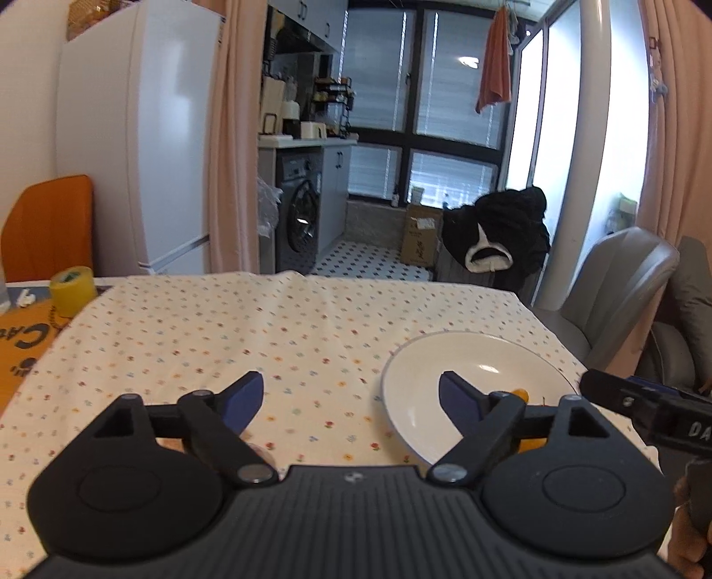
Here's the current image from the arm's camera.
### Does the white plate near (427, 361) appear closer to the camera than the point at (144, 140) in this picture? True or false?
true

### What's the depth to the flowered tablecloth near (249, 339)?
That's 0.355m.

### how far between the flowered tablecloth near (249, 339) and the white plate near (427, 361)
Somewhere around 0.194m.

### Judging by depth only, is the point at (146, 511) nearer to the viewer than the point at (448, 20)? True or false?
true

